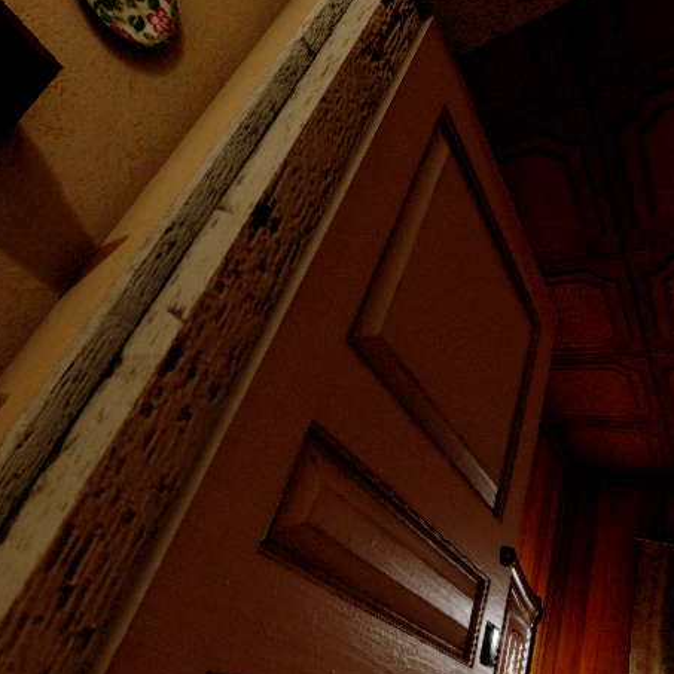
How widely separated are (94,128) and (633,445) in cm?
415

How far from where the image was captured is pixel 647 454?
3.86 m

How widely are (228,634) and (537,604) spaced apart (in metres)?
1.89

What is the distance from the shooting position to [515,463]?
55.7 inches

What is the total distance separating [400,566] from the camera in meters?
0.91

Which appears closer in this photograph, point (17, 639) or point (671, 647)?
point (17, 639)

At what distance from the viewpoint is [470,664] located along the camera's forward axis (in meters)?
1.13

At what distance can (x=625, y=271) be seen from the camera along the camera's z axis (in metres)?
2.57

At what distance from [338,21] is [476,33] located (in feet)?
1.04

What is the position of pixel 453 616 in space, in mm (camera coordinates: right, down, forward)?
(263, 640, 1064)

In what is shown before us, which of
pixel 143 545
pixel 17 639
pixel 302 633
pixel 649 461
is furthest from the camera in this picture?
pixel 649 461

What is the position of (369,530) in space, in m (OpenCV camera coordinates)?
(0.06, 0.35, 0.84)

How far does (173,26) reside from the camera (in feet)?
4.53

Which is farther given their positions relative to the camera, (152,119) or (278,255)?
(152,119)

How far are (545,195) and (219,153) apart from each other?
1938mm

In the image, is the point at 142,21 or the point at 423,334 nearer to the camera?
the point at 423,334

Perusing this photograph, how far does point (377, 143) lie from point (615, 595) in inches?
163

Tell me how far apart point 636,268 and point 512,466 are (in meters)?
1.65

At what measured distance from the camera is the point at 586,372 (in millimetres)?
3309

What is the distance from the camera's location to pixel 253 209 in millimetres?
721

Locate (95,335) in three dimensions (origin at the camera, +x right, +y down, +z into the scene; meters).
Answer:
(-0.35, 0.00, 0.66)

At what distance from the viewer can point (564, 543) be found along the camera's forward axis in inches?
160

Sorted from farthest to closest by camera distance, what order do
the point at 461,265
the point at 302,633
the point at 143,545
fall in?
the point at 461,265
the point at 302,633
the point at 143,545
